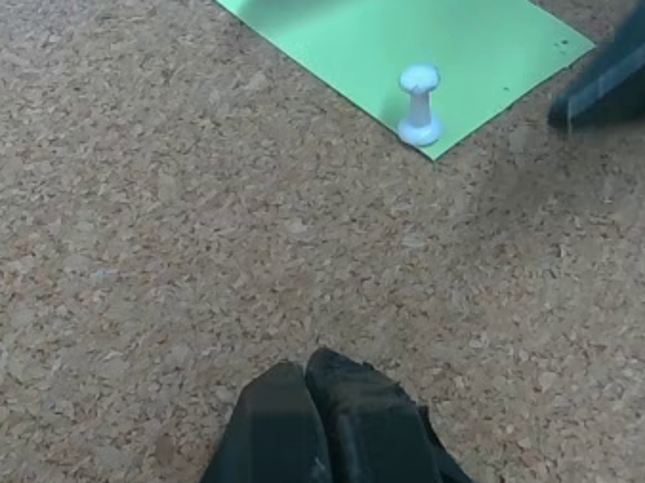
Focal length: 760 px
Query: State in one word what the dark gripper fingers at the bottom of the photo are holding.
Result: Nothing
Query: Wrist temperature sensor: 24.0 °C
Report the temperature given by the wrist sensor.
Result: The wrist temperature sensor reads 24.0 °C.
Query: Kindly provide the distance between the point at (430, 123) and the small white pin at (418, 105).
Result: 0.5 cm.
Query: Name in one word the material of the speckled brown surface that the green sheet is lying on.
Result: Cork
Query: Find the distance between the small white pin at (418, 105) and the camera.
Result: 13.6 cm.
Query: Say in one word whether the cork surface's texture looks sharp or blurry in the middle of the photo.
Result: Sharp
